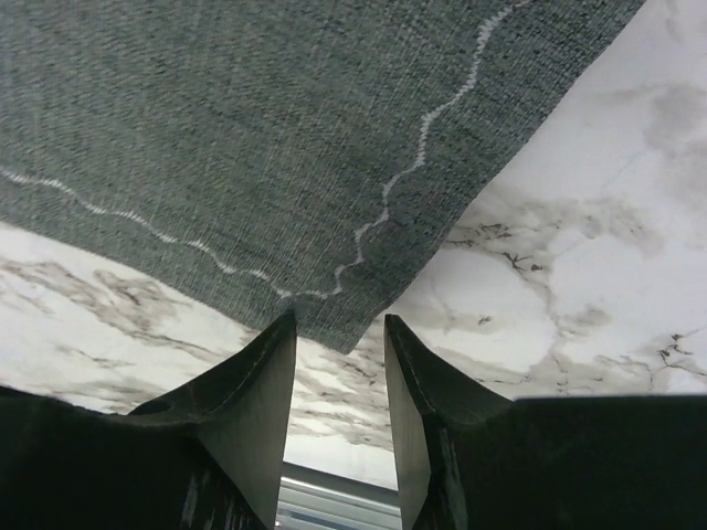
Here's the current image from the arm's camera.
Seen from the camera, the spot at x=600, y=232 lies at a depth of 12.8 cm.
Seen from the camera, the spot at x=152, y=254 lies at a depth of 14.8 cm.
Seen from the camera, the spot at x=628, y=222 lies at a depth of 12.4 cm.
